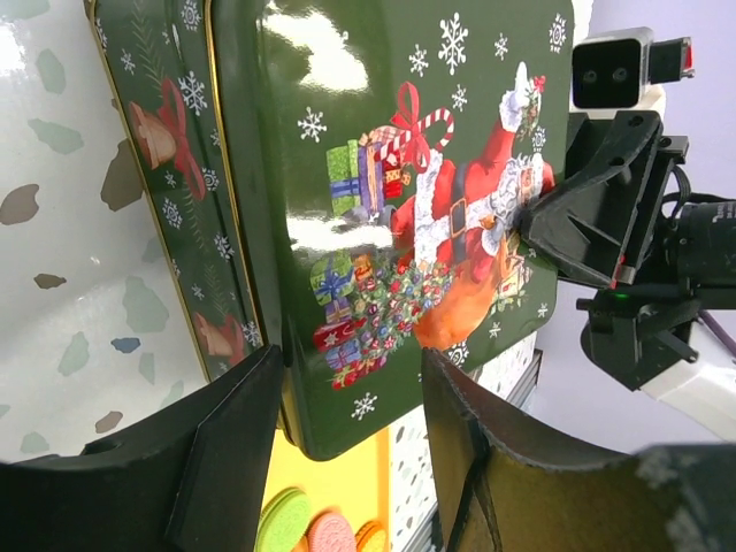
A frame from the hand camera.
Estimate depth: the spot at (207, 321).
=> It's roughly 180 mm from the lens.
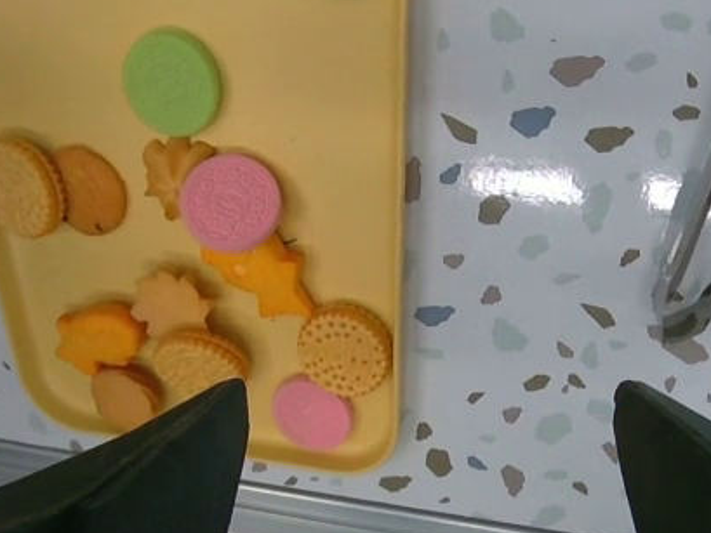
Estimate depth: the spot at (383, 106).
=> It's roughly 297 mm from the lens.
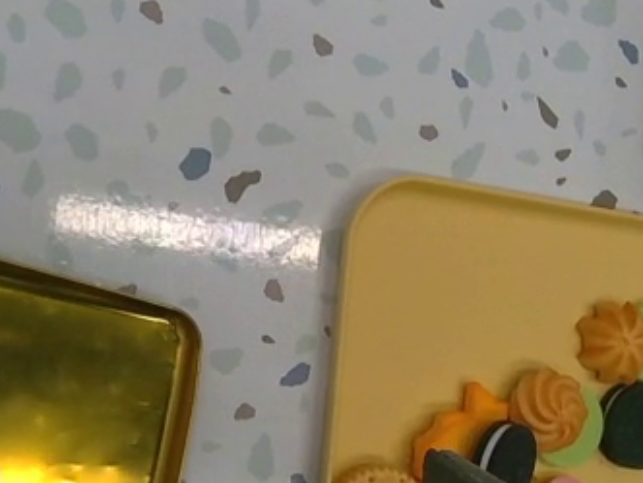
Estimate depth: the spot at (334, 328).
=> It's roughly 345 mm from the lens.
